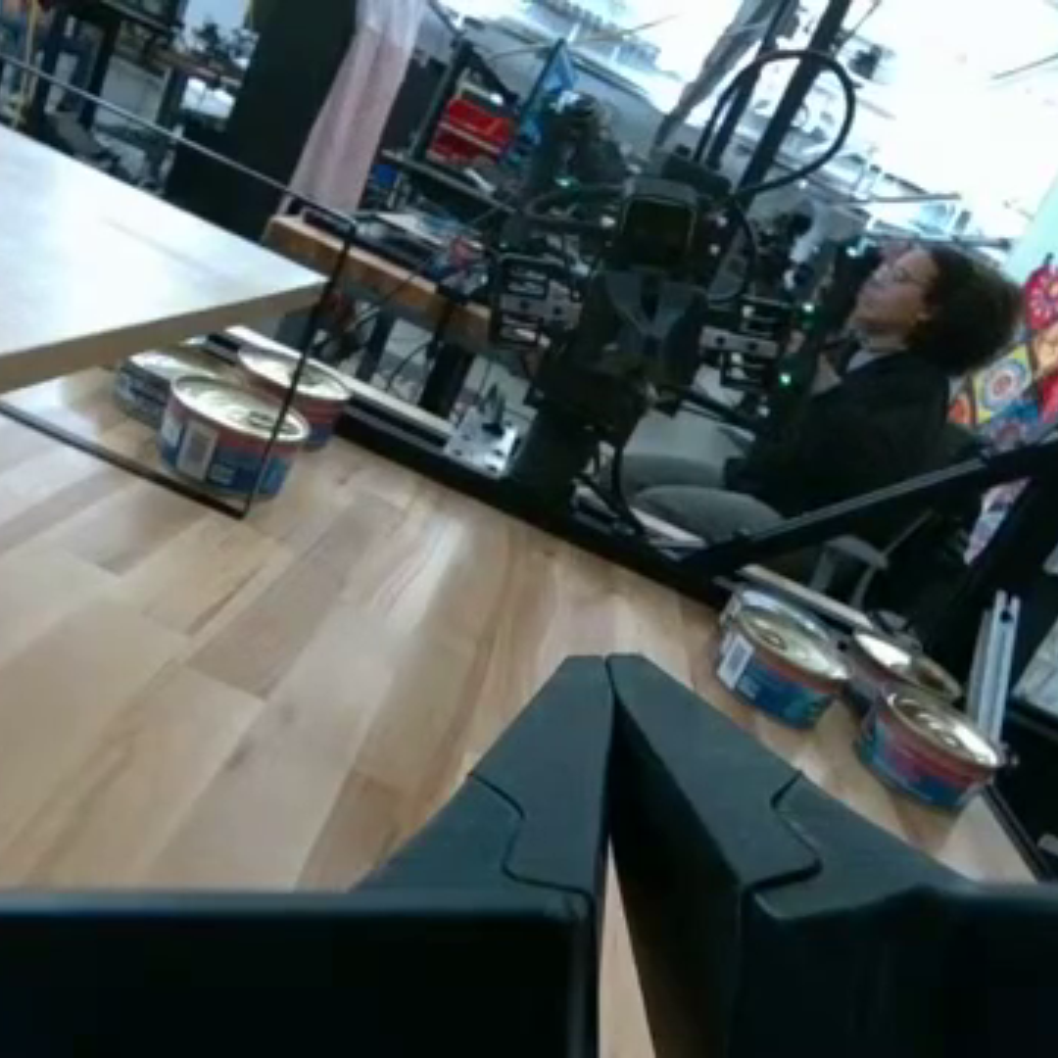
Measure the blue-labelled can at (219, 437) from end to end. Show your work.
True span: about 7.7 cm
Endpoints: (163, 418), (291, 461)
Span in pixels = sqrt((291 - 163)^2 + (461 - 418)^2) = 135 px
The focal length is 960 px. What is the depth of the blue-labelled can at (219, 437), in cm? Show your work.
Distance = focal length * true span / span in pixels = 960 * 7.7 / 135 = 54.8 cm
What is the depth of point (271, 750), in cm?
37.6
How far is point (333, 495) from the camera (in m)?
0.64
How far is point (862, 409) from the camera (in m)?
2.02
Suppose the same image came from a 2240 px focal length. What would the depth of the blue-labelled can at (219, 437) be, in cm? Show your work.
Distance = focal length * true span / span in pixels = 2240 * 7.7 / 135 = 127.8 cm
